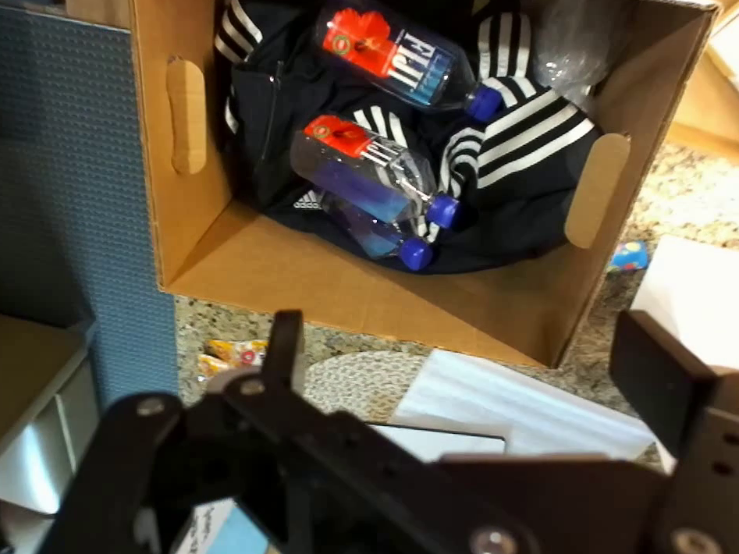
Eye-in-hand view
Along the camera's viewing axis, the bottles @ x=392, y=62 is 50 cm out.
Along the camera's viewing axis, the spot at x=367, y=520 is 8 cm out.
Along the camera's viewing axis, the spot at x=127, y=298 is 208 cm out.
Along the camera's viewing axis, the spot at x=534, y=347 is 57 cm out.
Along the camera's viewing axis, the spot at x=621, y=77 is 51 cm out.
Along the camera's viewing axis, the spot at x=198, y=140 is 51 cm out.
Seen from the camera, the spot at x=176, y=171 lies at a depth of 53 cm.
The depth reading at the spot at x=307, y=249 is 65 cm.
